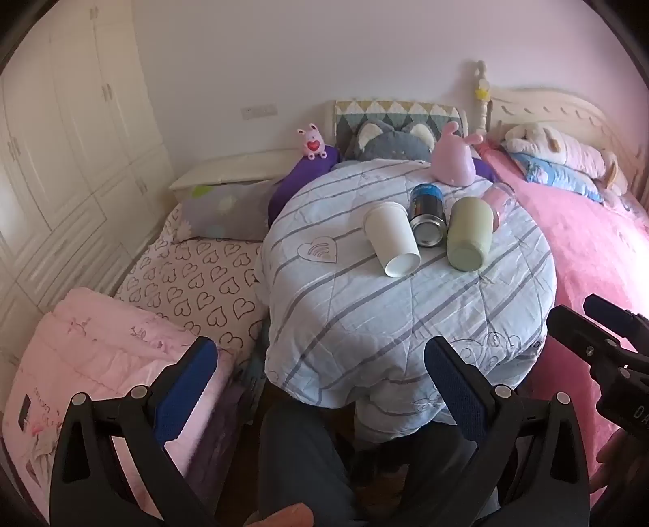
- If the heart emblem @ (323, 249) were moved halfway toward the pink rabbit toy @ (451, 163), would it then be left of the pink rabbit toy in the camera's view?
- Yes
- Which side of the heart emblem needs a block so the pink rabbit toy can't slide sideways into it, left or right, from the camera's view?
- Right
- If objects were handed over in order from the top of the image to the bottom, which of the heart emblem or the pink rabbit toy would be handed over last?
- The heart emblem
